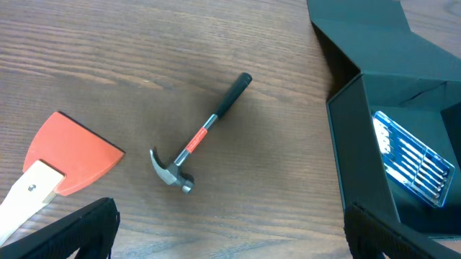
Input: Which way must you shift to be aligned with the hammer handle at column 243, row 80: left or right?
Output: Right, as far as I can tell.
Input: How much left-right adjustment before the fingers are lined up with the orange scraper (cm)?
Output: It's 17.9 cm left.
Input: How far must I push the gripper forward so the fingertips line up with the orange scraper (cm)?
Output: 14.6 cm in the pointing direction.
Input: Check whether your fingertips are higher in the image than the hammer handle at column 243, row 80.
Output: No.
